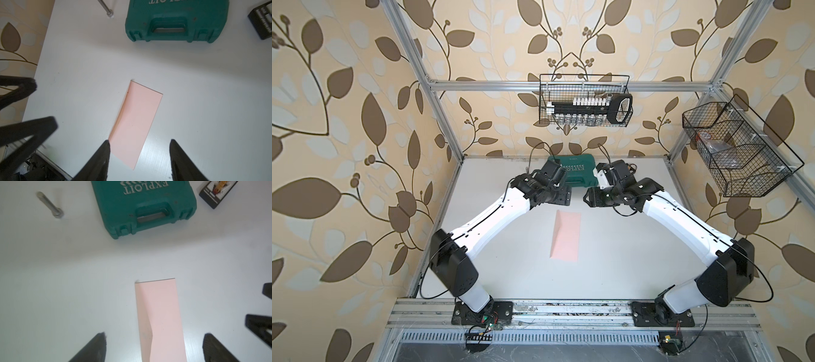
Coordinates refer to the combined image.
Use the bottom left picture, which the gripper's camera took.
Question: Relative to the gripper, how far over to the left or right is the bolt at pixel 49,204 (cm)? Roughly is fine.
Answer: Left: 24 centimetres

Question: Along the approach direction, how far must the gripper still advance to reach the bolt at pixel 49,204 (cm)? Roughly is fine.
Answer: 24 centimetres

